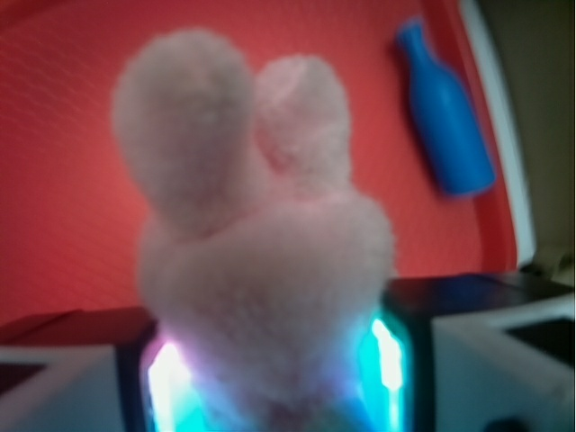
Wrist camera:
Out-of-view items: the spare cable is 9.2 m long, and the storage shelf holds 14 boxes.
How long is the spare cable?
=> 9.2 m
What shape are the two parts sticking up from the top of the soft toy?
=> Long and rounded, like ears
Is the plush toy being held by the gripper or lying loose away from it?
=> Held by the gripper
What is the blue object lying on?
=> The blue object is lying on a red surface, near its raised edge.
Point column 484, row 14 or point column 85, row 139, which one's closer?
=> point column 85, row 139
